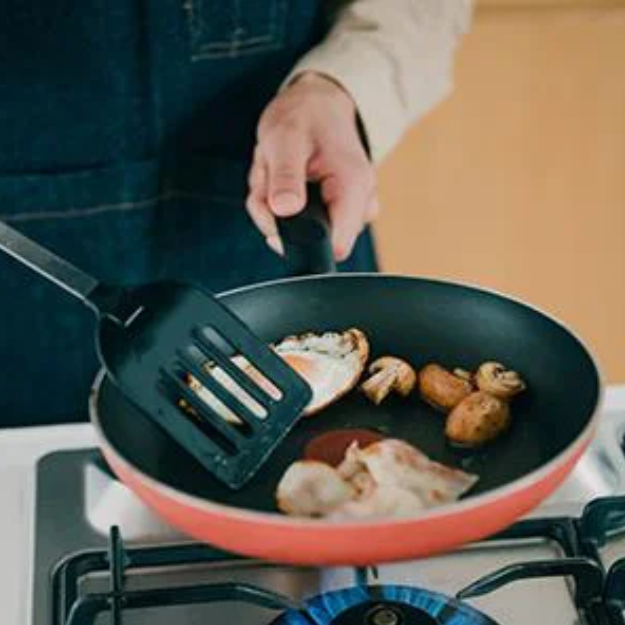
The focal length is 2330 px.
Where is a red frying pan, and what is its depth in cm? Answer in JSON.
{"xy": [408, 419], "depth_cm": 125.9}
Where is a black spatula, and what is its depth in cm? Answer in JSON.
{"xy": [172, 355], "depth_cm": 118.3}
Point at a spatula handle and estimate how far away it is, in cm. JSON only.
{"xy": [11, 241], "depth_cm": 115.7}
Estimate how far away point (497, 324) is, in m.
1.27
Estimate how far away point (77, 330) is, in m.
1.60
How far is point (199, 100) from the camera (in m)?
1.54
